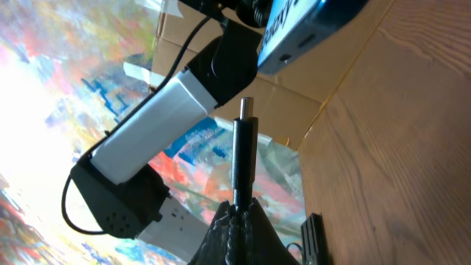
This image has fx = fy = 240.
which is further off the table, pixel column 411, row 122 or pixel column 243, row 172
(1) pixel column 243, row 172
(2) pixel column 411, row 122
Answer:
1
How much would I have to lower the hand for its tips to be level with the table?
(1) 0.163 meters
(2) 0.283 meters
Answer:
2
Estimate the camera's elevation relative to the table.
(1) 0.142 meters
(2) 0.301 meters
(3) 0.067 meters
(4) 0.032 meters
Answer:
2
